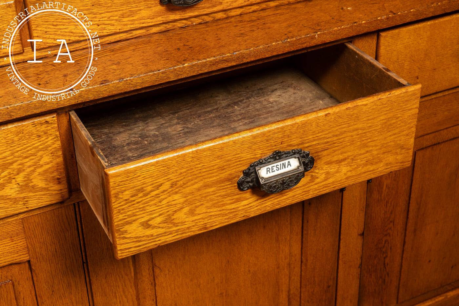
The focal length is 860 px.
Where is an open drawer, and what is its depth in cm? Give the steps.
Pixel: (236, 131)
Edge pixels: (81, 189), (417, 95)
Size in pixels = √((417 - 81)² + (189 - 95)²) = 349 px
True size ≈ 48.0 cm
Distance from the camera = focal length · true size / size in pixels = 860 · 48.0 / 349 = 118.3 cm
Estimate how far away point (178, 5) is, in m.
1.152
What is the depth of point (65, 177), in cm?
120.9
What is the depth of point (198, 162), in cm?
108.9
